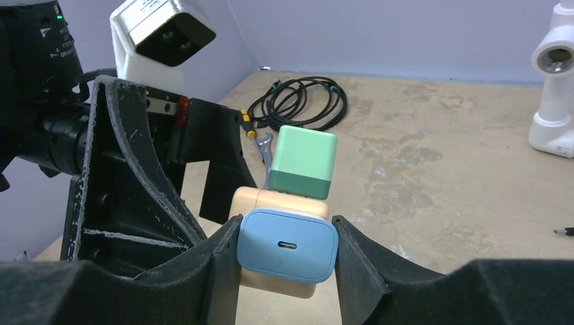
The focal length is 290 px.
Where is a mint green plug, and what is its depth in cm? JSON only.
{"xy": [305, 149], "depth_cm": 19.3}
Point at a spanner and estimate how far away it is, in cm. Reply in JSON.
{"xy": [264, 142], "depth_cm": 58.2}
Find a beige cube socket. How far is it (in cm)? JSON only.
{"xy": [252, 198], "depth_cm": 16.7}
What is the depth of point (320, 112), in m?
0.60
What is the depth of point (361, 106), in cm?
56.3
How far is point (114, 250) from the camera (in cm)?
15.3
